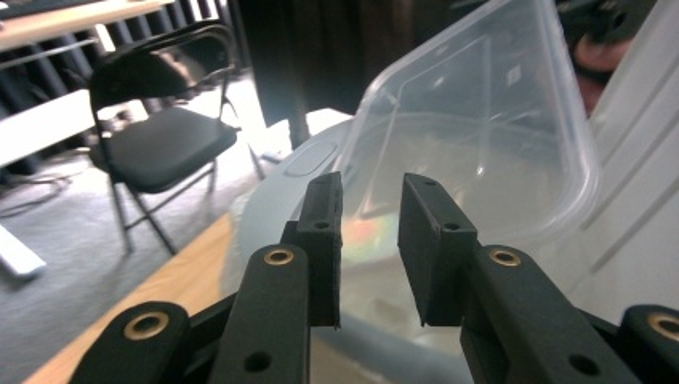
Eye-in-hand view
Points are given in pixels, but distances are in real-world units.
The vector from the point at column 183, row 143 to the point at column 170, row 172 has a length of 0.13 m.
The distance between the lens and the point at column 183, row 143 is 1.05 m.
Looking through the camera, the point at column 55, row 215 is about 1.50 m away.
